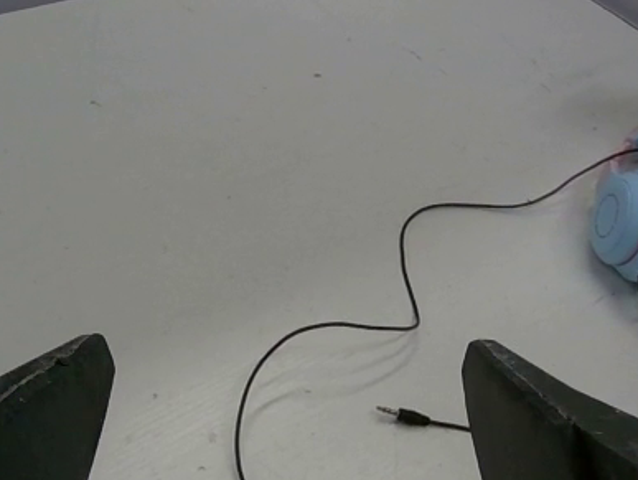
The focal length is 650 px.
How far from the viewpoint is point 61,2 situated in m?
0.665

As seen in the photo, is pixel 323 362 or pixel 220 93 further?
pixel 220 93

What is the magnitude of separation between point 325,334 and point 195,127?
23.1 cm

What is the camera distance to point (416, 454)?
1.266ft

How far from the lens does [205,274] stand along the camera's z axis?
45.8cm

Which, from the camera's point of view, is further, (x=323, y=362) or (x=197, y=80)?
(x=197, y=80)

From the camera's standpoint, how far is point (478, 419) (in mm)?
134

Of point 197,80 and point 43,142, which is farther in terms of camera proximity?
point 197,80

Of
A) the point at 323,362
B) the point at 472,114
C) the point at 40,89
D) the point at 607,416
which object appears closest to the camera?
the point at 607,416

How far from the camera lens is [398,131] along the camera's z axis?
58.8 centimetres

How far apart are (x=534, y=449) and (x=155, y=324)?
35.6 cm

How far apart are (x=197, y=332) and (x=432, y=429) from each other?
0.540 feet

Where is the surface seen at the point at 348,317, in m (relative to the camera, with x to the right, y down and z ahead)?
(0.020, 0.054, 0.447)

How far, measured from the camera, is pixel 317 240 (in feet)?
1.611

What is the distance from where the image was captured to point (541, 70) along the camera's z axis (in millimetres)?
679

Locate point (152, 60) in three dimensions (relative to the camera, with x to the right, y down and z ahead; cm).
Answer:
(-15.7, -16.9, 61.8)

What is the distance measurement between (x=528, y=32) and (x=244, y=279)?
0.463m

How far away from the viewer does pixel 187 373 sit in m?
0.405

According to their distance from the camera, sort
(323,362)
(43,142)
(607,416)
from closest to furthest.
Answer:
(607,416), (323,362), (43,142)

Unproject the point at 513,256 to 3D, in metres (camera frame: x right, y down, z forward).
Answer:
(0.150, 0.013, 0.503)

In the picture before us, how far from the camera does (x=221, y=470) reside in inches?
14.41

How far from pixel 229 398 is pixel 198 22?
1.389 ft

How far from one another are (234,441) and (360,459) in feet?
0.248
